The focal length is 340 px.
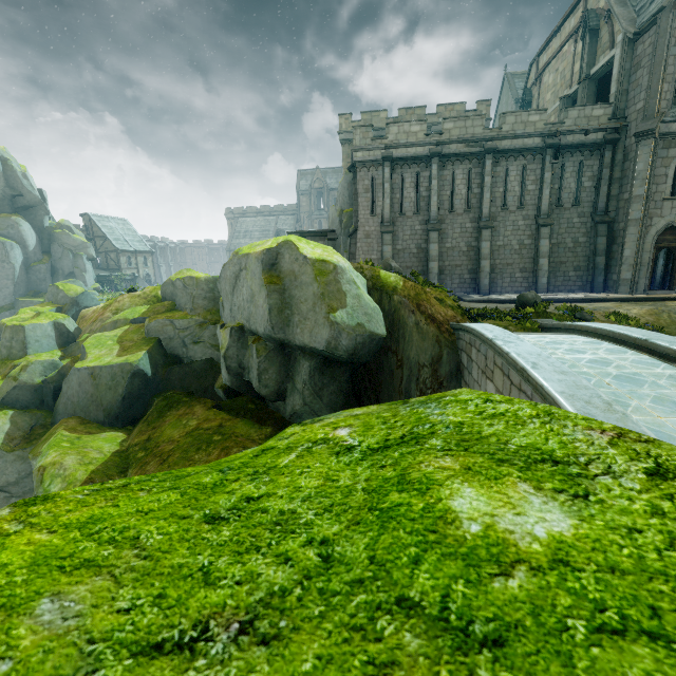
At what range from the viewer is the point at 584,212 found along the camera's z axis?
68.6ft

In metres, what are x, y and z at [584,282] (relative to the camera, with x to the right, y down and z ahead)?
(15.67, -3.52, 21.47)

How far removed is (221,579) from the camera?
0.78 metres

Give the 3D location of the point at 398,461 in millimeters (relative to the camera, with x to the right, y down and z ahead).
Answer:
(182, 370, 1016)

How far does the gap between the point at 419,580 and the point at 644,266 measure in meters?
25.7

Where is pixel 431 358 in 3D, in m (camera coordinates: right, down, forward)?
(3.31, 0.73, 11.98)

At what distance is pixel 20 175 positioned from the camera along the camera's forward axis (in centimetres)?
4081

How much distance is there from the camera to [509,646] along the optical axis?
0.56 meters

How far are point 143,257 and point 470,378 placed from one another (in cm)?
6632

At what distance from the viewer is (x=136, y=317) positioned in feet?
62.4

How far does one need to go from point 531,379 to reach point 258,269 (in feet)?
28.5

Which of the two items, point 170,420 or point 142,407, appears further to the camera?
point 142,407

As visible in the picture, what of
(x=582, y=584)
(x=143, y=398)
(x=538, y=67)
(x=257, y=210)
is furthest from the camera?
(x=257, y=210)

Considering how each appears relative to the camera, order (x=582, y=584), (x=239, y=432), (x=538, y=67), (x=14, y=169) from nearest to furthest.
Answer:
(x=582, y=584), (x=239, y=432), (x=538, y=67), (x=14, y=169)

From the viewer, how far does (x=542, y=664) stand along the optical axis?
21.3 inches

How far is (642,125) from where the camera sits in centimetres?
1769

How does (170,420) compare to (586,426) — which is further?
(170,420)

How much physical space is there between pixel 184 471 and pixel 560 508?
1.28m

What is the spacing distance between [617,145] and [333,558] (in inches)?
1084

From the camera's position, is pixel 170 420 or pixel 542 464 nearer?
pixel 542 464

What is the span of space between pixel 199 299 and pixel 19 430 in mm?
9504

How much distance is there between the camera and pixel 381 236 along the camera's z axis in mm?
22281

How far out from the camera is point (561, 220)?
69.4 feet
